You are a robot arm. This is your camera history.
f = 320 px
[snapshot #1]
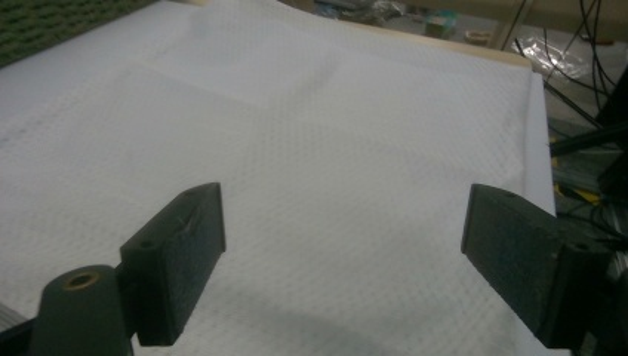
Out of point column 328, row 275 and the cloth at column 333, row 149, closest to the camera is point column 328, row 275.
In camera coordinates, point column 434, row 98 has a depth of 305mm.
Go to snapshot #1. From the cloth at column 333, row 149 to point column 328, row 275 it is 106mm.
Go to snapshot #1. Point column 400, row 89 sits 313mm from the camera.
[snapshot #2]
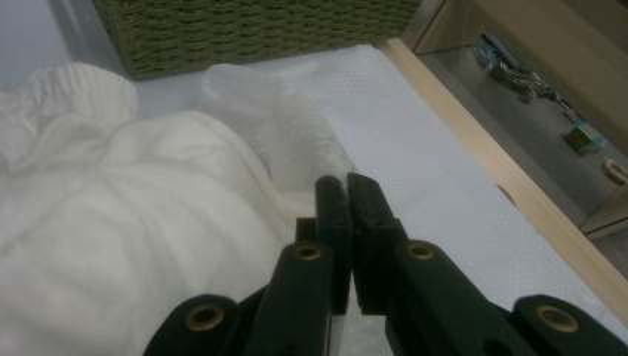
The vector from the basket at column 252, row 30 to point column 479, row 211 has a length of 293mm.
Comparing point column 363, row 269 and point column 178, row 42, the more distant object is point column 178, row 42.
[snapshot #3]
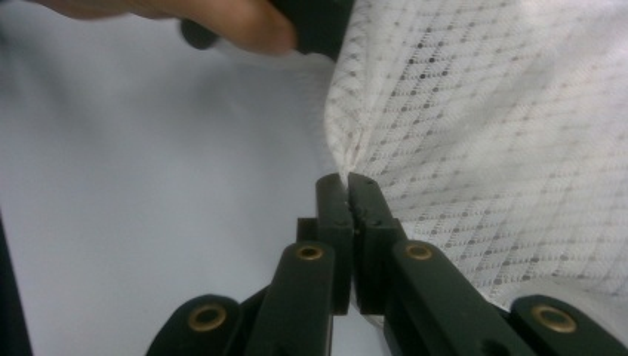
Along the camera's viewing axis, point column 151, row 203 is 197mm out.
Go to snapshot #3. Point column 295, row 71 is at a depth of 238mm.
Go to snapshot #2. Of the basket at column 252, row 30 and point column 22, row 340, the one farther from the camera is the basket at column 252, row 30.
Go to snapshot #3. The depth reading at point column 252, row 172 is 210mm.
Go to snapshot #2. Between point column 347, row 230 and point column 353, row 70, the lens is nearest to point column 347, row 230.
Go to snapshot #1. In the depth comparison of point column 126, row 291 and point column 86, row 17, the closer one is point column 126, row 291.
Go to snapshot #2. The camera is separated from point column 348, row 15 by 375mm.
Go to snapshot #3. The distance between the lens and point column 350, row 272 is 78mm.
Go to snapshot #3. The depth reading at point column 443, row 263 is 66mm.
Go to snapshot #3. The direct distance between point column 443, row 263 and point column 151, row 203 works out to 182mm.
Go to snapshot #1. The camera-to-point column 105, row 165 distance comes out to 237mm.
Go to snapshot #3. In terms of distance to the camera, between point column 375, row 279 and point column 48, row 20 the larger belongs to point column 48, row 20.
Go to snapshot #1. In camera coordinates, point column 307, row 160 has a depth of 245mm.
